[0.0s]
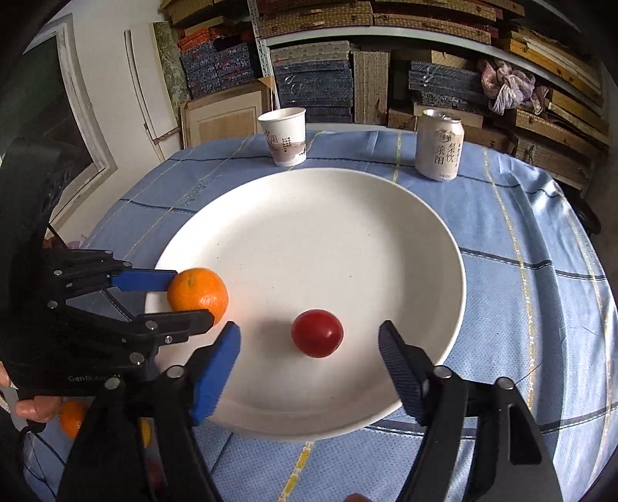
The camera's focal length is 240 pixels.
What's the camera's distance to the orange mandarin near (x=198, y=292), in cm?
About 15.2 cm
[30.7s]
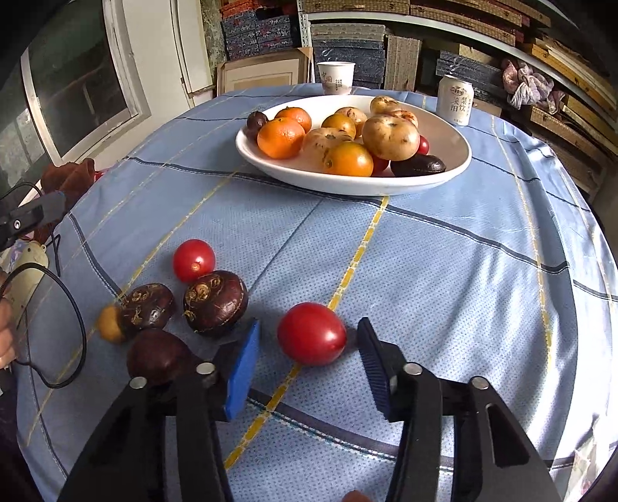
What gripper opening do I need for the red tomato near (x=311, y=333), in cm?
About 3.3 cm
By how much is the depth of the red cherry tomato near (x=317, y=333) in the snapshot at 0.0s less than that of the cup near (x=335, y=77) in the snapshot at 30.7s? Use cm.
20.6 cm
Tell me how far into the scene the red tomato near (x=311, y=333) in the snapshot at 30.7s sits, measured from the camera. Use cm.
About 10.3 cm
